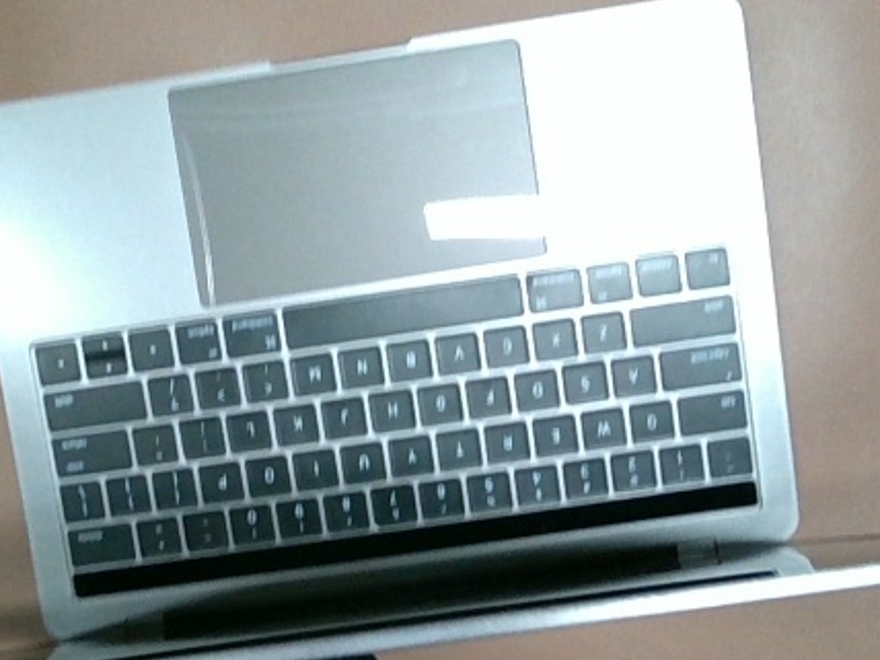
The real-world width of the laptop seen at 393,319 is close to 0.205 metres.
